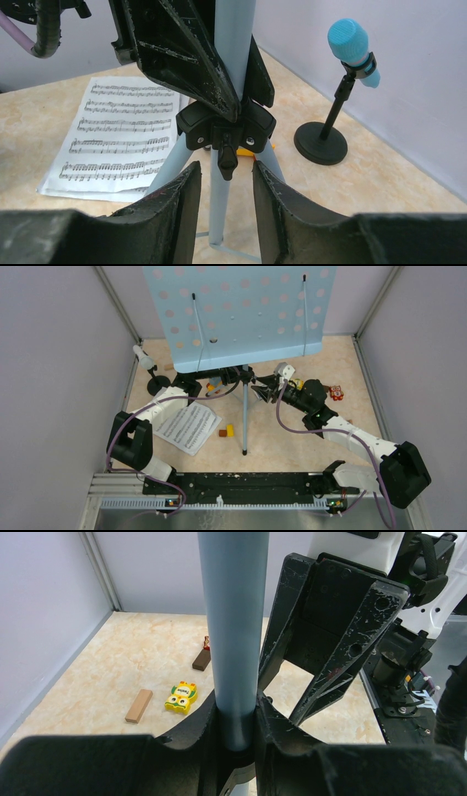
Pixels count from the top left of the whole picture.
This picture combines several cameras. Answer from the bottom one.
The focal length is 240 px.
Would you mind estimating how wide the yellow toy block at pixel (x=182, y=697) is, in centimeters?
5.2 centimeters
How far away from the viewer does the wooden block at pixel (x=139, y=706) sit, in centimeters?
48.1 centimeters
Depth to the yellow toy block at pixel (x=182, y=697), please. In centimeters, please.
49.1 centimeters
